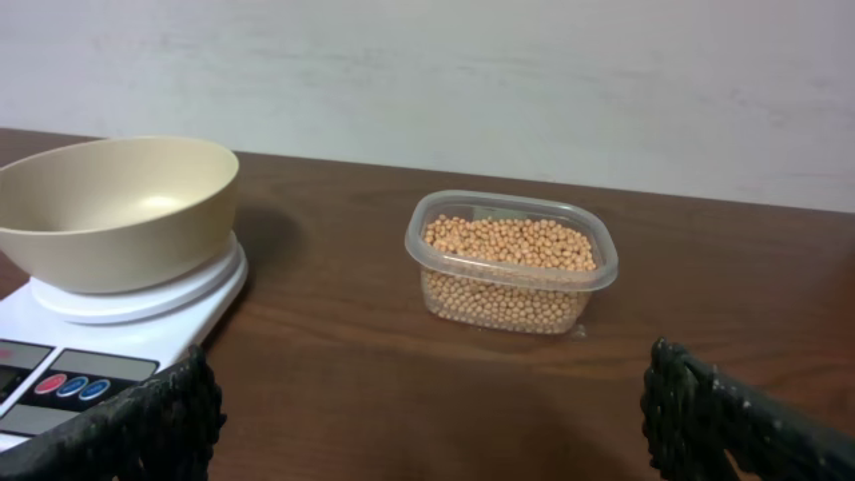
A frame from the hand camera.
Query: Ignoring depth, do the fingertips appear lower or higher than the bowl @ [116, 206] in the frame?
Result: Lower.
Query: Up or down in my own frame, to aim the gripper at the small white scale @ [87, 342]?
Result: Down.
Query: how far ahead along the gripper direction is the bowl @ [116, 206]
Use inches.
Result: Around 11.2 inches.
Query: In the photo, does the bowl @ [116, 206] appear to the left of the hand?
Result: Yes.
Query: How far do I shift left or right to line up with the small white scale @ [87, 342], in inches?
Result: Left: 9.0 inches.
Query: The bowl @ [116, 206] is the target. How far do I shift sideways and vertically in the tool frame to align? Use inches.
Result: Left: 10.8 inches; down: 2.4 inches.
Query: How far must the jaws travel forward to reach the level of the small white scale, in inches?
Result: Around 6.4 inches.
